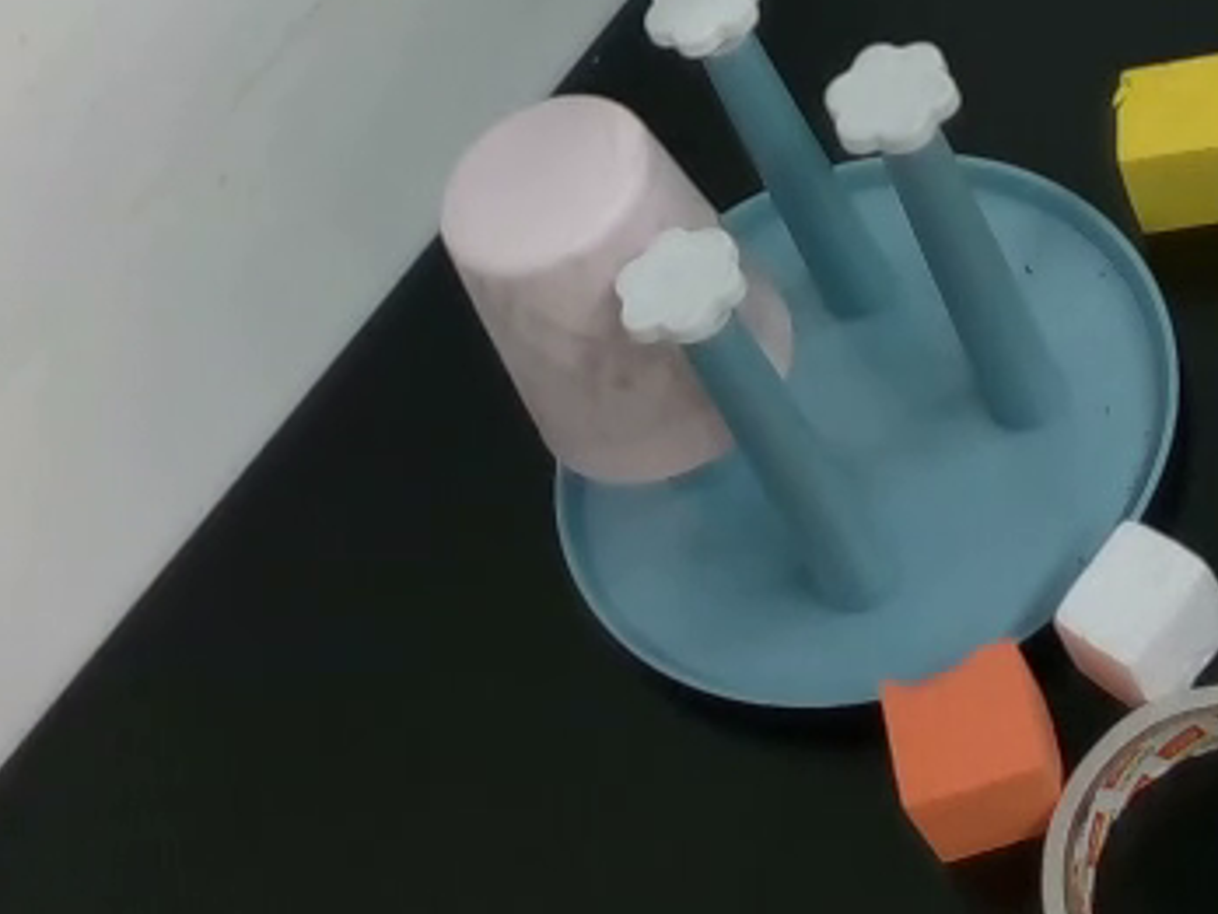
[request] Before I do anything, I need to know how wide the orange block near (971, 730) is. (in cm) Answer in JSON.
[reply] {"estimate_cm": 4}
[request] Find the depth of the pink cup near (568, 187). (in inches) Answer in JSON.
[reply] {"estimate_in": 21}
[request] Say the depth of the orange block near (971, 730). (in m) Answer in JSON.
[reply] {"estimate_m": 0.52}
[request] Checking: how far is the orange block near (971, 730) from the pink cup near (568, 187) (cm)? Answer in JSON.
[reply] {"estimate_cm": 17}
